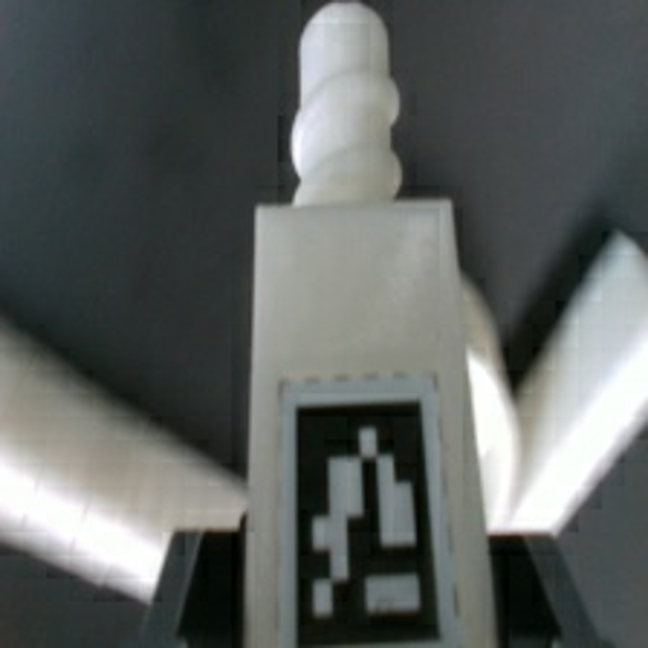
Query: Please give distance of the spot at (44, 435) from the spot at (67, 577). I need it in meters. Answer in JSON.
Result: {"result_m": 0.111}
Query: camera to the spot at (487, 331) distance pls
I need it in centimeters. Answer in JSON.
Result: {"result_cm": 19.4}
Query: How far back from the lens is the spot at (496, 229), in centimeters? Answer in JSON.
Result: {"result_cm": 18.4}
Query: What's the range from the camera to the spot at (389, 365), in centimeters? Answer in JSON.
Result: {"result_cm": 7.8}
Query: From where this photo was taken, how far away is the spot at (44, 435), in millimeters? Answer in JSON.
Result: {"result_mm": 196}
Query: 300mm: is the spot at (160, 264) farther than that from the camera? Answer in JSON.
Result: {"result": false}
